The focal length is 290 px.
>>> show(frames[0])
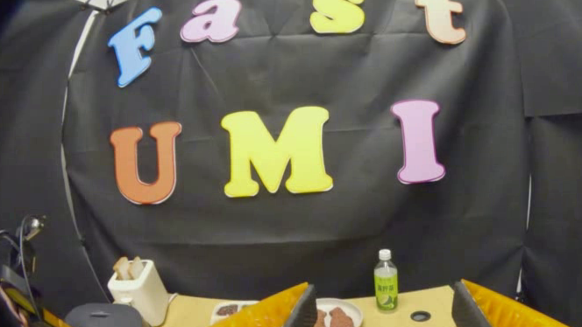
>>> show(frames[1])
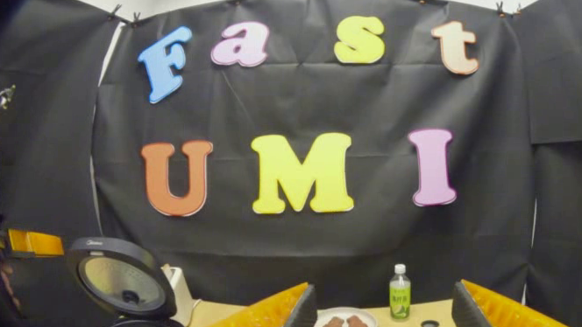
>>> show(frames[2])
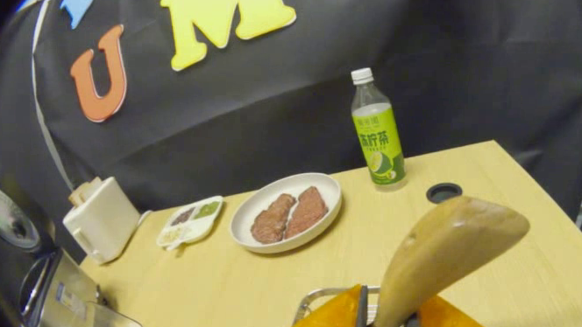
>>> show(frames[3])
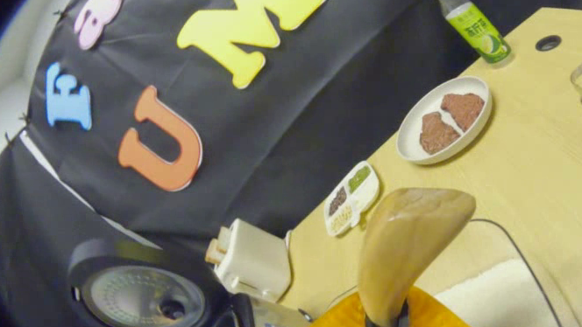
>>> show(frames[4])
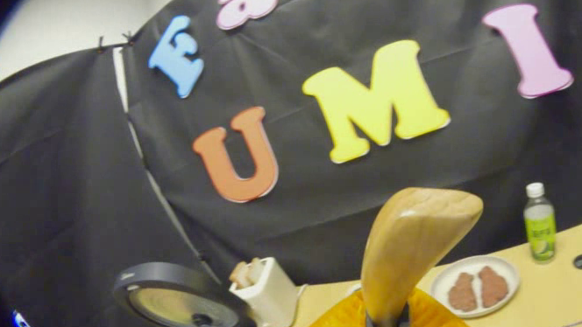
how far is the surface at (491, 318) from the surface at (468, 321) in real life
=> 4.7 cm
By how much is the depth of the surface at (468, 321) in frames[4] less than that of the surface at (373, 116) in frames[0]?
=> 50.4 cm
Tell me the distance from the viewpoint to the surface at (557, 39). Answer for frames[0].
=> 56.2 cm
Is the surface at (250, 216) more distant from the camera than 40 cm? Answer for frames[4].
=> yep
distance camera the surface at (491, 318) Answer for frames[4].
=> 35.0 cm
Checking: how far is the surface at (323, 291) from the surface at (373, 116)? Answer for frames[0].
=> 69.4 cm
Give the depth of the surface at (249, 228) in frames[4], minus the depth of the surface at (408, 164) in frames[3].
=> 44.7 cm
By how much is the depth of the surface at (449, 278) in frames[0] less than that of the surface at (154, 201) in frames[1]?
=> 17.8 cm
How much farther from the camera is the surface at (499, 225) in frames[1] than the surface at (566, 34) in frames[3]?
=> 56.6 cm
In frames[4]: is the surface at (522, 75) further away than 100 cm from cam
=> nope
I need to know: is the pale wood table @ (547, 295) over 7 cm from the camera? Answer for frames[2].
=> yep
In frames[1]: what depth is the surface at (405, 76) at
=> 96.8 cm
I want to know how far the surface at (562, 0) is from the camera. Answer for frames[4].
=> 37.7 cm
